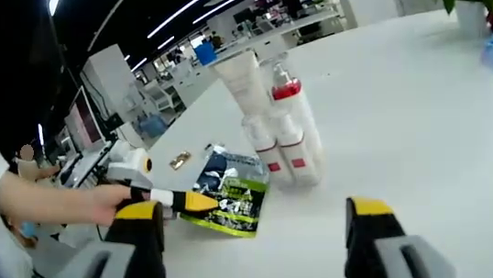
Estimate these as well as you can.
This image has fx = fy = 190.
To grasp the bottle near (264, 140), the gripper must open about 3 cm.
